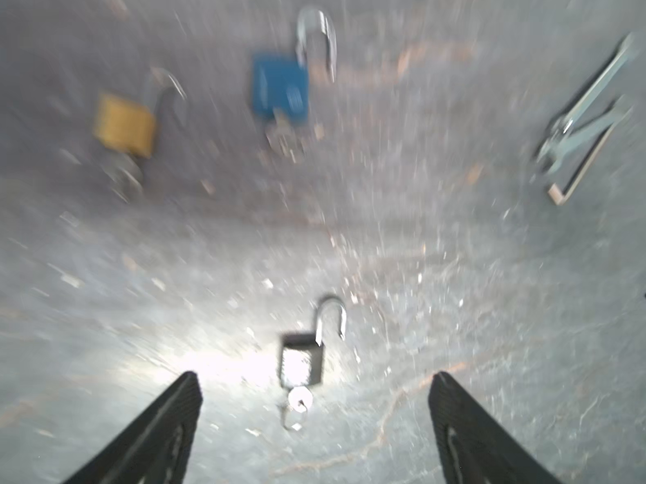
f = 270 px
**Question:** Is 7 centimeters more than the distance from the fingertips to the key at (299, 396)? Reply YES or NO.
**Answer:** NO.

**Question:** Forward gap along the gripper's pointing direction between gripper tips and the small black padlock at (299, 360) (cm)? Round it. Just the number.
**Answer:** 9

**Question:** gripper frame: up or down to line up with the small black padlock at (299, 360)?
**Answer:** down

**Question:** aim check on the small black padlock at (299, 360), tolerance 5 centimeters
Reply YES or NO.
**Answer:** NO.

